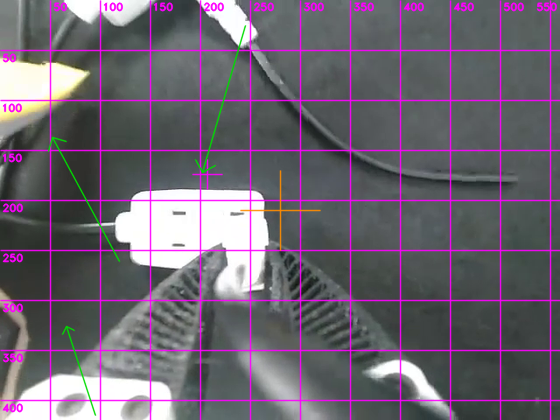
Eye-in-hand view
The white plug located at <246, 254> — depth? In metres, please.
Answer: 0.128 metres
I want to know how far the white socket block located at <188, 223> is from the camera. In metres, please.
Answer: 0.148 metres
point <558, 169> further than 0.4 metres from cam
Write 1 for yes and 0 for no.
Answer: 0
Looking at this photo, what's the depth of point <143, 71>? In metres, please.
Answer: 0.168 metres
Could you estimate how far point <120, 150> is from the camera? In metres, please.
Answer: 0.168 metres
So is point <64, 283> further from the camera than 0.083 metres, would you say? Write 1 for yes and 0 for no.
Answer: 1
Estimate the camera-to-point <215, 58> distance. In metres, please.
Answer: 0.166 metres
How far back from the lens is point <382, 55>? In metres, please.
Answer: 0.162 metres
